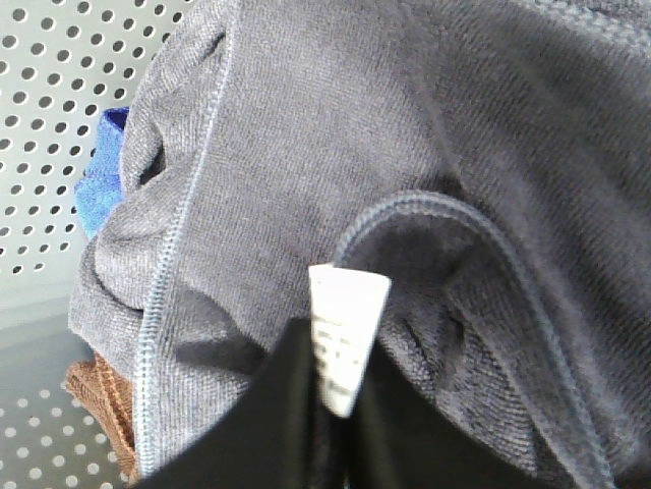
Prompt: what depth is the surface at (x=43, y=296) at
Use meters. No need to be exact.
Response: 0.25 meters.

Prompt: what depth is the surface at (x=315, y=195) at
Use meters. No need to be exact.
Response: 0.17 meters.

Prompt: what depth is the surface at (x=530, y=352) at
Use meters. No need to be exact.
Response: 0.11 meters.

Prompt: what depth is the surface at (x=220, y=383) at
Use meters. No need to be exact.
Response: 0.15 meters.

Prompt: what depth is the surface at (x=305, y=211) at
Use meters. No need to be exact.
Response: 0.17 meters.

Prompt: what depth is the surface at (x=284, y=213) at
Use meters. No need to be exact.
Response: 0.17 meters.

